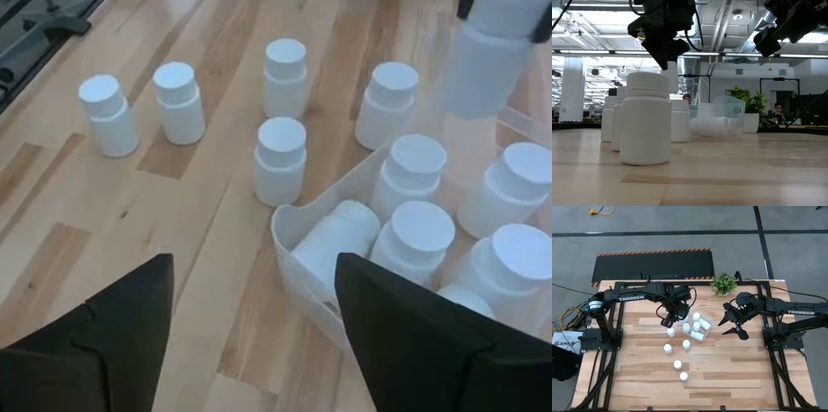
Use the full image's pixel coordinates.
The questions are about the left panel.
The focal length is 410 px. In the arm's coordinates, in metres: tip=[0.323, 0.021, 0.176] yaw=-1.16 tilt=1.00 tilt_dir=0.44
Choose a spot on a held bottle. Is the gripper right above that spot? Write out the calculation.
Held bottle: pixel (497, 40)
Going straight down, the gripper lands at: (249, 403)
Gap right in the image ≈ 0.136 m
Gap up in the image ≈ 0.144 m
Image right, in the arm's axes = (cos(yaw), sin(yaw)) = (cos(-1.16), sin(-1.16)) = (0.399, -0.917)
Image up, in the arm's axes = (-sin(yaw), cos(yaw)) = (0.917, 0.399)
Move = gap right × image right + gap up × image up = 0.136 × (0.399, -0.917) + 0.144 × (0.917, 0.399) = (0.186, -0.067) m
New position = tip + move = (0.323, 0.021) + (0.186, -0.067) = (0.509, -0.046) m
Length of the move = √(0.186² + (-0.067)²) = 0.198 m
Lined up (within 0.02 m)? 0.198 ≥ 0.02, so no
